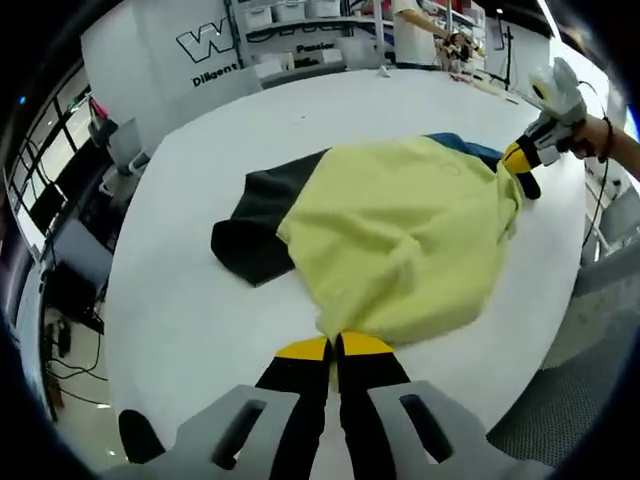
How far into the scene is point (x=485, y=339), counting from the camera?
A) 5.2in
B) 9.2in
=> A) 5.2in
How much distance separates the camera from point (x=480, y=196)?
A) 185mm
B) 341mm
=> A) 185mm
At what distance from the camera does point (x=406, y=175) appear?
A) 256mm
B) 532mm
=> A) 256mm
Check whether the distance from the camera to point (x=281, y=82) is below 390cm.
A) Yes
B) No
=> A) Yes
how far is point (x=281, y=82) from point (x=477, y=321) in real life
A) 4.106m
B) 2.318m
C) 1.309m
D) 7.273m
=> B) 2.318m
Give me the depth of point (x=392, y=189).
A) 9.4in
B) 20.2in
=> A) 9.4in
